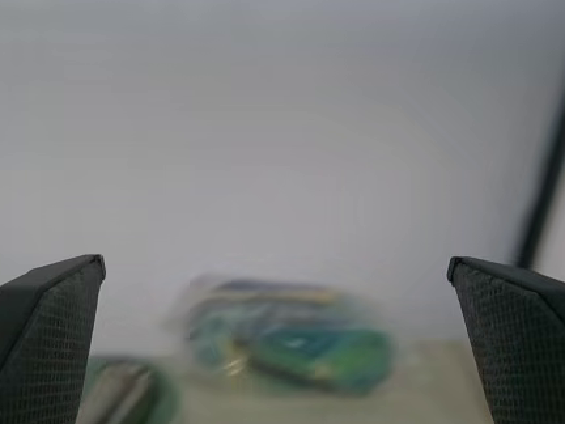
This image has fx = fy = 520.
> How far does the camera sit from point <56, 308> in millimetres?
75
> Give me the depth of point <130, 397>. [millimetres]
449
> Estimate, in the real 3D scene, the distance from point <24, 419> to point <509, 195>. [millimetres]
796
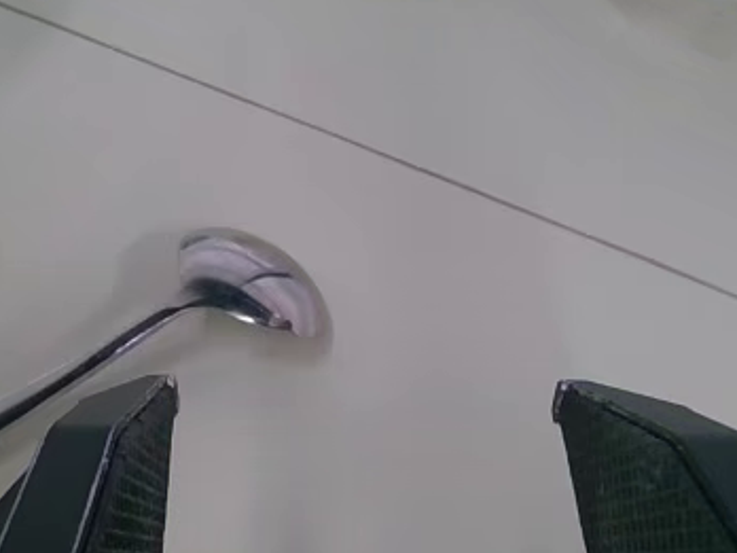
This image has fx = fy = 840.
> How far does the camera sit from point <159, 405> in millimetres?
92
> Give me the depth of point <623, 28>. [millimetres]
484
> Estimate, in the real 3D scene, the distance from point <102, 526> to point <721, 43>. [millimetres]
524
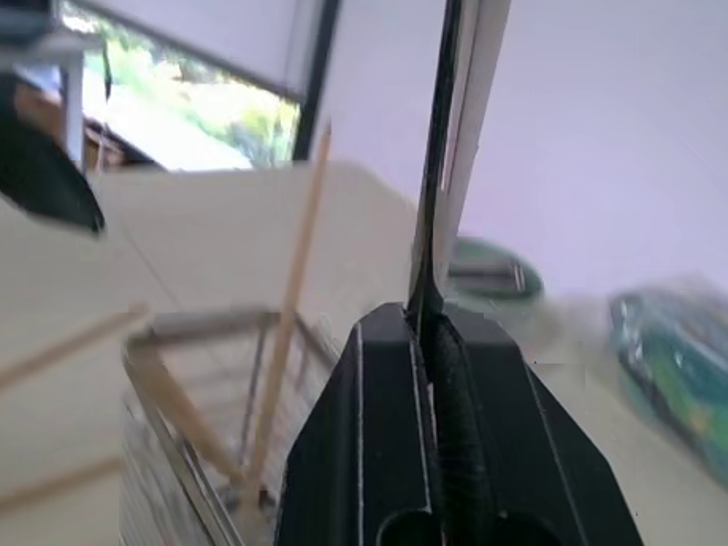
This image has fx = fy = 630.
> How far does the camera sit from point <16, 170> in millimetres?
192
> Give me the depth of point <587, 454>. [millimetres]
65
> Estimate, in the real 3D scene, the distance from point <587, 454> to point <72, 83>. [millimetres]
1276
